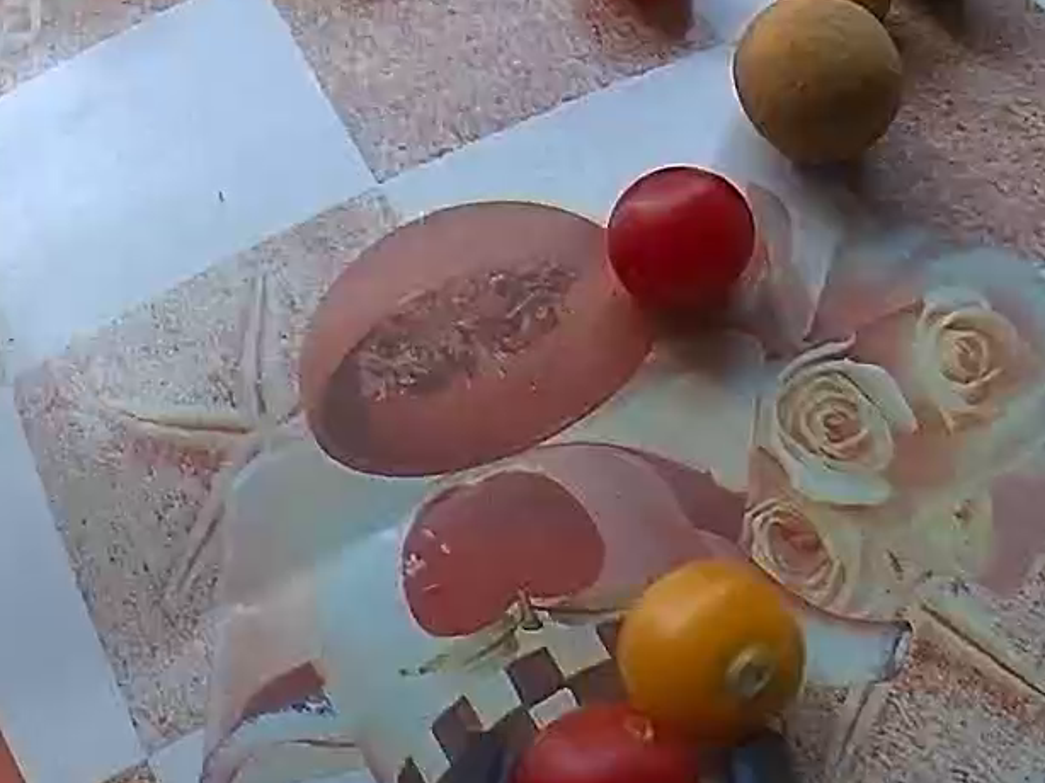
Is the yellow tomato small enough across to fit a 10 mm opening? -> No.
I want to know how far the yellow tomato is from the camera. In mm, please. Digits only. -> 114
